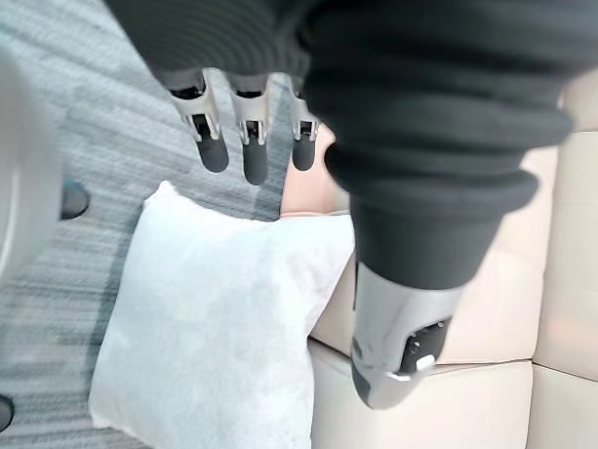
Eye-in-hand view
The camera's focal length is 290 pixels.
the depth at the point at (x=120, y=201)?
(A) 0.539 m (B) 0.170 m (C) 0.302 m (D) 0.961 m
(A) 0.539 m
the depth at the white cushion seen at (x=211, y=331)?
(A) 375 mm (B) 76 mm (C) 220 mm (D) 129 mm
(A) 375 mm
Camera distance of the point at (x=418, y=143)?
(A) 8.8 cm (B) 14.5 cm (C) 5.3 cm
(C) 5.3 cm
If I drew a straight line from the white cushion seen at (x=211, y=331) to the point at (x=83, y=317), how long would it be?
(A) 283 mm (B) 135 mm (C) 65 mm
(A) 283 mm
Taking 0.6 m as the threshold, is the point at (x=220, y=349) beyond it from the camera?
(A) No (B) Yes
(A) No
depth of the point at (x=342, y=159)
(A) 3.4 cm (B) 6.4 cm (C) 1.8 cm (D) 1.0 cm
(B) 6.4 cm
